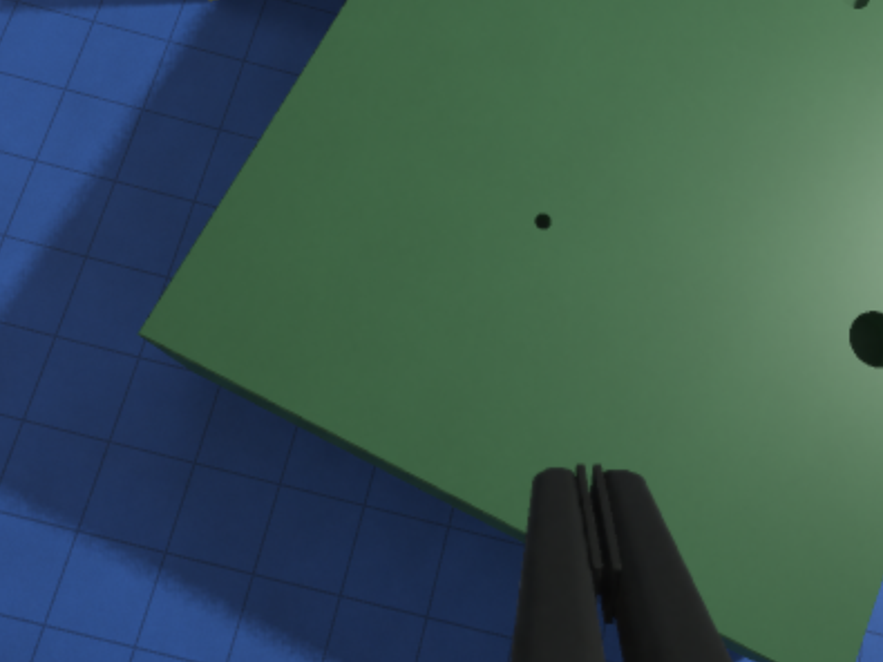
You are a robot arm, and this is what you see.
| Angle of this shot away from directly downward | 11° |
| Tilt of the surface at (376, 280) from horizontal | 0° |
